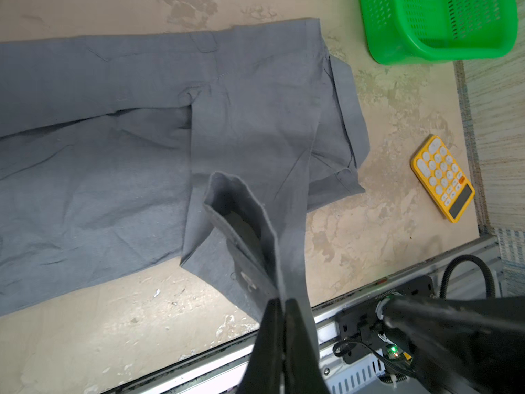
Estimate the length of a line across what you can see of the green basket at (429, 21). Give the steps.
True size ≈ 25.1 cm
Edge pixels: (364, 22), (517, 22)
Apparent size = 517 − 364 = 153 px
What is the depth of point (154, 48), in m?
0.277
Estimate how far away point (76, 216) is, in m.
0.238
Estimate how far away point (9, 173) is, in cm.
22.9
